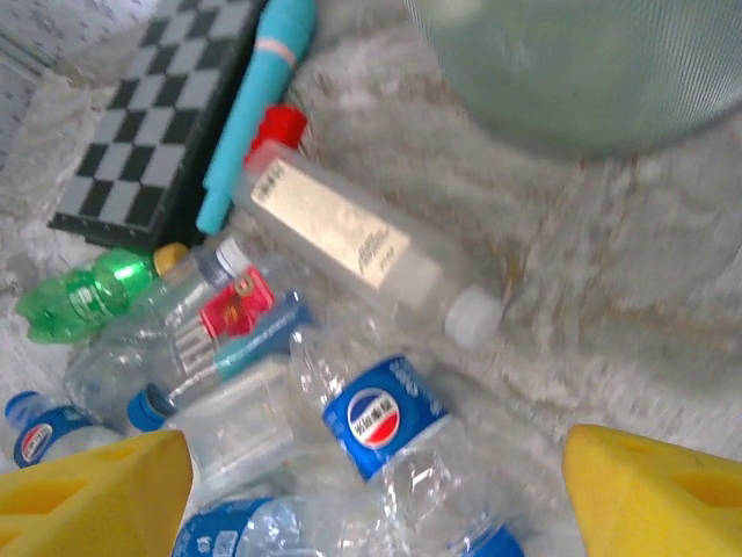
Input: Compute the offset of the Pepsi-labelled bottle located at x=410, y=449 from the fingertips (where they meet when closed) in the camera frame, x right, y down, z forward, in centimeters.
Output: (1.7, 4.5, 11.8)
